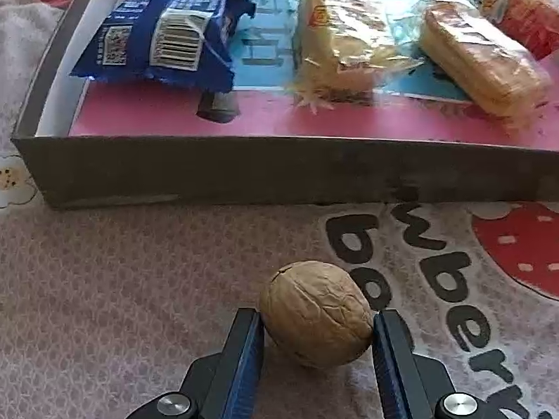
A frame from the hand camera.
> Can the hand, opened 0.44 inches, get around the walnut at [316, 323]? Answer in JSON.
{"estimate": false}
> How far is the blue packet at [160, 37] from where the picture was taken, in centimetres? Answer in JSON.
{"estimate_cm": 16.5}
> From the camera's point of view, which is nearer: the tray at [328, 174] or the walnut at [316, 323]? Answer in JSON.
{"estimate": "walnut"}
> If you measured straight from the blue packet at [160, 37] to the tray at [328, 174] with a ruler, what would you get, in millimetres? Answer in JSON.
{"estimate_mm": 93}
